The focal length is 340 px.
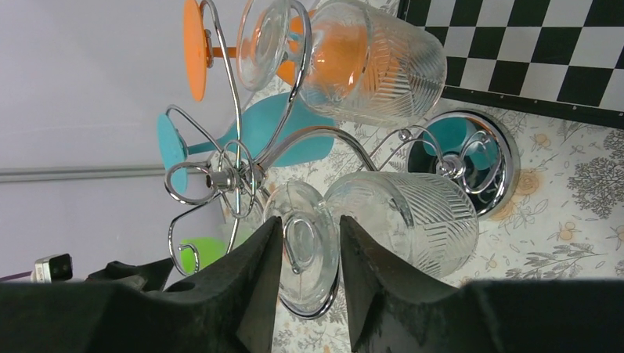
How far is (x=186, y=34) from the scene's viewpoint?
26.9 cm

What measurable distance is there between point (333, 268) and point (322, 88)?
93 mm

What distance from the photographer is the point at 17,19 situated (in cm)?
51.2

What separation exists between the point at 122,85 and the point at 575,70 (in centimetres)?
75.6

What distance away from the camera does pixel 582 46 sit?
1.056 feet

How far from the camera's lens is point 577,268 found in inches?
13.81

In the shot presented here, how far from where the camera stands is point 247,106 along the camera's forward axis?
88.7cm

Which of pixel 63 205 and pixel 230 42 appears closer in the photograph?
pixel 230 42

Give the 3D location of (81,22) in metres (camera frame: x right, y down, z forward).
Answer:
(-0.376, -0.252, 0.549)

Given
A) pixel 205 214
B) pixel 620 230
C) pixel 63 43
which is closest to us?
pixel 620 230

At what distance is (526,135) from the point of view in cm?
38.1

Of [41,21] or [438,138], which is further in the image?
[41,21]

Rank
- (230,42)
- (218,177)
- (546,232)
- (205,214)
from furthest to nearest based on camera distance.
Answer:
(205,214) → (230,42) → (546,232) → (218,177)

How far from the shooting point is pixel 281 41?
16.0 cm

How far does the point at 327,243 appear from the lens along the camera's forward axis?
14.5cm

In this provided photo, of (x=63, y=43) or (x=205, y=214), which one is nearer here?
(x=63, y=43)

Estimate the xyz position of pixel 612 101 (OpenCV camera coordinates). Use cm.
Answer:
(27.6, -6.9, 30.7)

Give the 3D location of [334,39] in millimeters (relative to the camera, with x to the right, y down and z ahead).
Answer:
(12, -70, 172)

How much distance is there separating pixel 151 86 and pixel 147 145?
0.813 feet

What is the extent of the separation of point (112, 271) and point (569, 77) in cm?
67.1

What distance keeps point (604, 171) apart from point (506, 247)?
130 mm

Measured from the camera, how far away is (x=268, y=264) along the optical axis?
91 millimetres

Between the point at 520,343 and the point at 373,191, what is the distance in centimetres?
14.4
